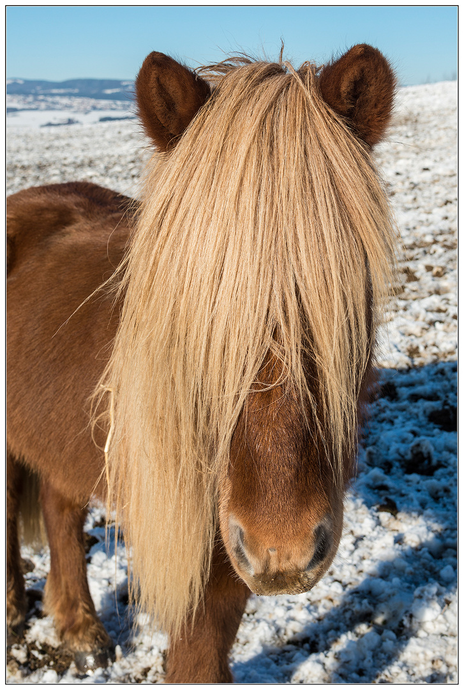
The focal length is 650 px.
[INFO] camera depth of the horse at pixel x=205, y=348: 73.8 centimeters
[INFO] estimated 3D distance, the spot at x=304, y=255 to the horse at pixel x=205, y=348: 15.2 centimeters
[INFO] distance camera to the spot at x=290, y=462: 69.7 centimeters
